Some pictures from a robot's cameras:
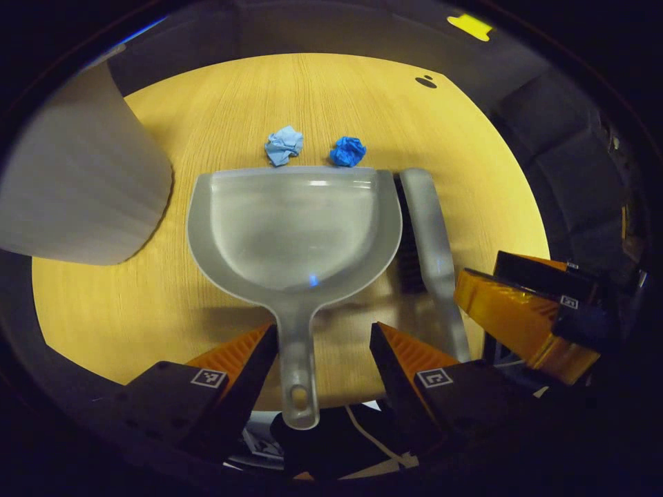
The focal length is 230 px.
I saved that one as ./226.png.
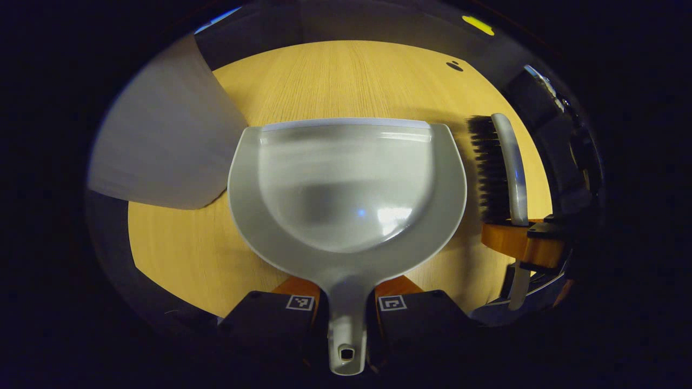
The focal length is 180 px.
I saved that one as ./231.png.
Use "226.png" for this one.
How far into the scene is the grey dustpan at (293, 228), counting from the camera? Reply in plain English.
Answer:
Maybe 7.7 inches.
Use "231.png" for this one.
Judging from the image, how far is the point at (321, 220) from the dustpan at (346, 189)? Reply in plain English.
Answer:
roughly 1.4 inches
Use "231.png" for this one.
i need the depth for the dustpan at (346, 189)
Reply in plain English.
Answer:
5.4 inches or so.
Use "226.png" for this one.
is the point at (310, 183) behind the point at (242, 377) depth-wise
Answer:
Yes
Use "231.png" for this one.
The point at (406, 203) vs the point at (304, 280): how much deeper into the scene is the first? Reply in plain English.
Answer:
Around 1.3 inches deeper.
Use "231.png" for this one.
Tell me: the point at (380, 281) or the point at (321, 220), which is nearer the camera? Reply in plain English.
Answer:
That would be the point at (380, 281).
